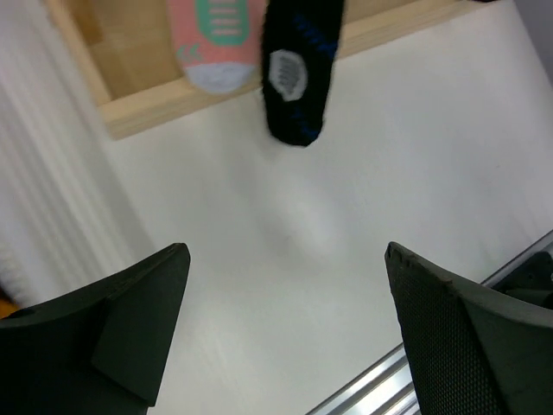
A person facing toward the camera: which side of the pink sock at (216,32) is the black sock at (302,28) on for them, left or right?
left
Were this image turned on its side clockwise, would the black sock at (302,28) be shown above or below the pink sock at (216,32)?
below
